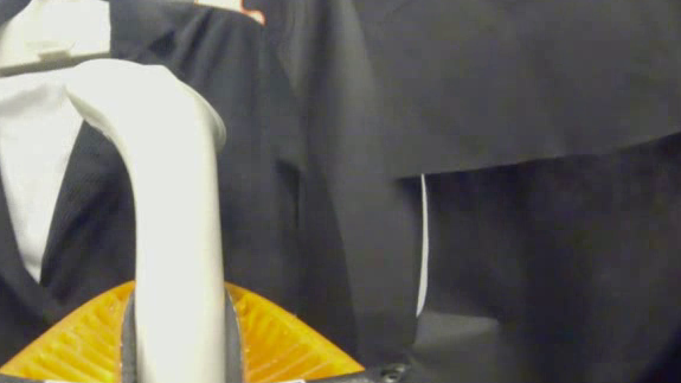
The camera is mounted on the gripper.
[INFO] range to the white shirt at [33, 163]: 8 inches
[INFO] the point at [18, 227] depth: 8 inches
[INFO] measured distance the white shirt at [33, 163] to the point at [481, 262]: 32 inches
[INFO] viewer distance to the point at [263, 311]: 5 inches
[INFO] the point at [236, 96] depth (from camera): 11 inches
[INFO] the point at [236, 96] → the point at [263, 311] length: 8 inches
